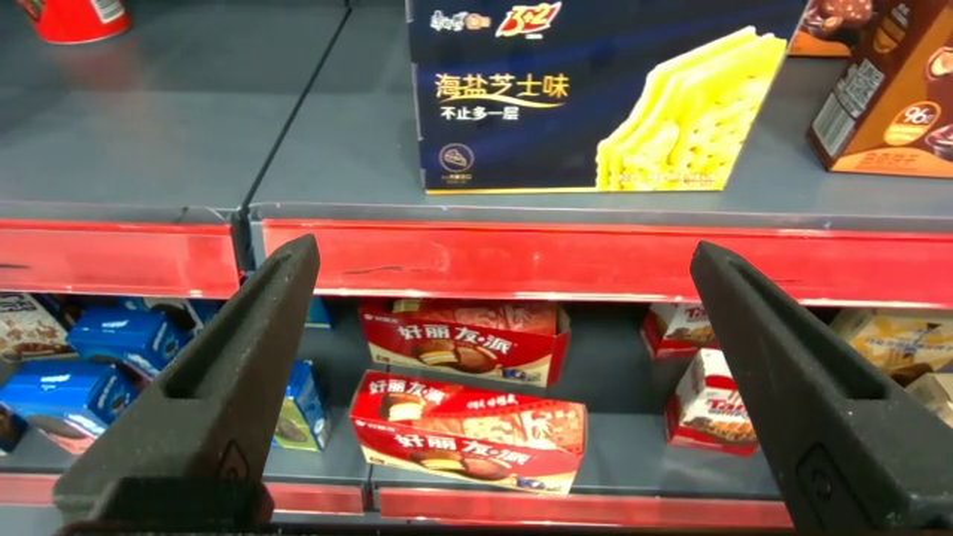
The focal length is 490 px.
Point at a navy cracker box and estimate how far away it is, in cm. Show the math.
Pixel: (590, 96)
Endpoints: (417, 96), (764, 96)
Span in pixels = 764 - 417 = 347 px
Real span ≈ 15.9 cm
Depth = focal length × real span / span in pixels = 490 × 15.9 / 347 = 22.5 cm
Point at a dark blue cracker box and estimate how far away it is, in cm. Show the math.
Pixel: (70, 395)
Endpoints: (37, 426), (95, 363)
Span in pixels = √((95 - 37)² + (426 - 363)²) = 86 px
Real span ≈ 8.9 cm
Depth = focal length × real span / span in pixels = 490 × 8.9 / 86 = 50.7 cm
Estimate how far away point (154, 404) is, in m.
0.072
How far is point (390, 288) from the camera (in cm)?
27.0
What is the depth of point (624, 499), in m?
0.562
